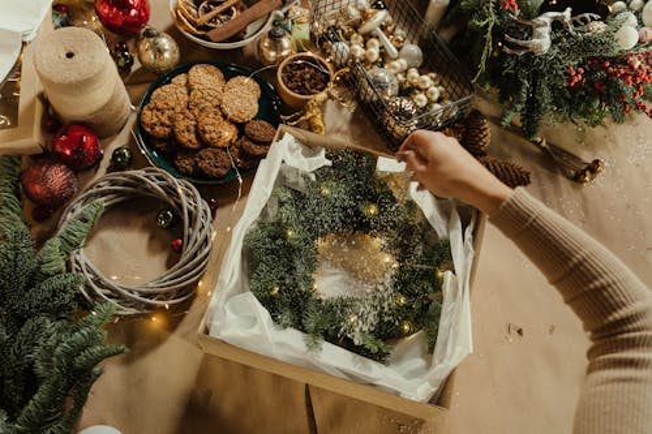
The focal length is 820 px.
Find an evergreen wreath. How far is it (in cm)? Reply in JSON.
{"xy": [346, 218], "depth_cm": 123.4}
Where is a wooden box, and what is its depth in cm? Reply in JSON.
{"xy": [326, 378], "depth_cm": 109.3}
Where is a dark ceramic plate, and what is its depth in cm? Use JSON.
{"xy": [228, 72], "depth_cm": 136.2}
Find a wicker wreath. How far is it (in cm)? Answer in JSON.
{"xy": [191, 240], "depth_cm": 119.8}
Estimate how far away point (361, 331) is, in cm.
113.5
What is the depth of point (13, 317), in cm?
108.5
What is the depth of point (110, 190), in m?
1.24
